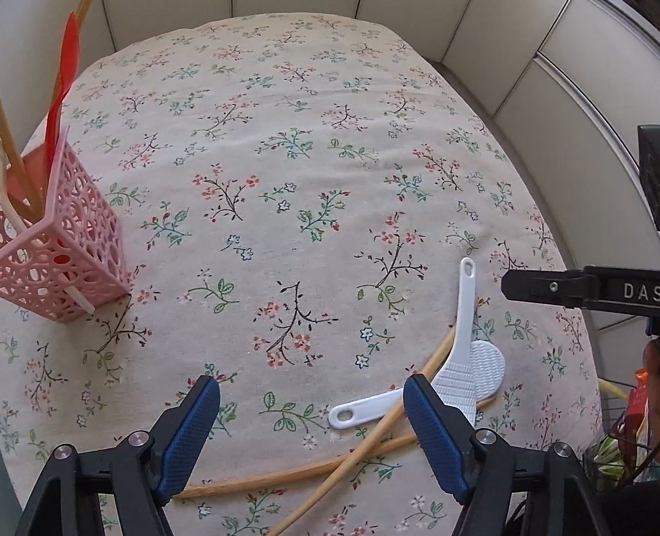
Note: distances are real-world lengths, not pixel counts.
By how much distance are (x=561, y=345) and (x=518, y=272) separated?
152mm

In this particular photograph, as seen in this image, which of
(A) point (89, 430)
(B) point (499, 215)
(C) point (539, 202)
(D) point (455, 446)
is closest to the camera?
(D) point (455, 446)

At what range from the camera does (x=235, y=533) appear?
0.12 m

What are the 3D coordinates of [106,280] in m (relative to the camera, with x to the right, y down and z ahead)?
(-0.137, 0.004, 0.142)

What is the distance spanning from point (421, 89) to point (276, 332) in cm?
37.1

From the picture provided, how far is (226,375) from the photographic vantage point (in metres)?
0.16

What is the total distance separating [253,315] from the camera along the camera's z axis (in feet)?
0.59

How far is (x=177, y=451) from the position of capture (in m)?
0.06

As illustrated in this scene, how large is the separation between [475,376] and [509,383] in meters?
0.04

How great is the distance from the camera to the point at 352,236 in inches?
8.57

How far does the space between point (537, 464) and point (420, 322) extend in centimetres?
14.7

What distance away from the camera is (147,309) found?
0.17 m

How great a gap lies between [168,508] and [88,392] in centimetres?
9.5

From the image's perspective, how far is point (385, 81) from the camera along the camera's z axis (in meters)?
0.33

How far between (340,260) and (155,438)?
0.17 metres

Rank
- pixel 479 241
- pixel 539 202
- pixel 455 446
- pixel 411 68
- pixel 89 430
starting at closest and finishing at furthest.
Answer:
pixel 455 446
pixel 89 430
pixel 479 241
pixel 411 68
pixel 539 202

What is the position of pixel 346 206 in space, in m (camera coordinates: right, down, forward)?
(0.013, -0.049, 0.228)

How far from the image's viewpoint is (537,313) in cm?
22.6

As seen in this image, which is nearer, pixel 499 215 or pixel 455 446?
pixel 455 446

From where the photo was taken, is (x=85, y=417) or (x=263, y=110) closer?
(x=85, y=417)

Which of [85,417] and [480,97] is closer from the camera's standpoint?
[85,417]

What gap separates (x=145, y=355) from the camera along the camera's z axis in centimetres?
15.6

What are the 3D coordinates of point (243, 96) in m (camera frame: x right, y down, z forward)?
(-0.091, -0.193, 0.275)
